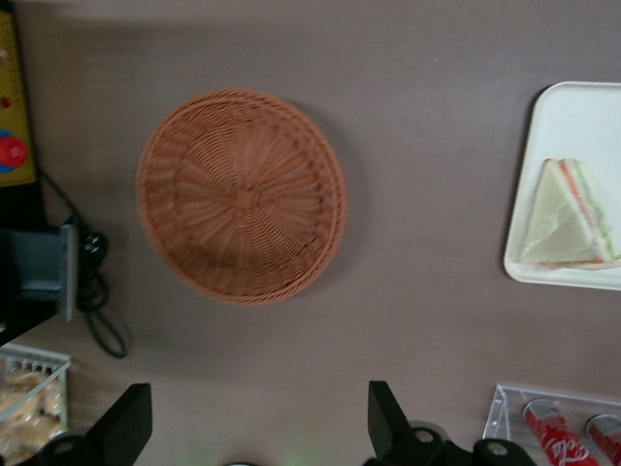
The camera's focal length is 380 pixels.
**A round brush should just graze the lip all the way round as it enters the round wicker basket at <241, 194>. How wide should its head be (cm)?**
27.4

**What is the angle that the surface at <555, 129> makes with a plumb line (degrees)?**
88

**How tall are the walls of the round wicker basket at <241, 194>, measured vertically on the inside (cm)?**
4.0

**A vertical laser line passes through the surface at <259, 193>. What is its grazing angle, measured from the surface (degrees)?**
88

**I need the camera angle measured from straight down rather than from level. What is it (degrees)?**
16

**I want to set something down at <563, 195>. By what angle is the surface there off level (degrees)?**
3

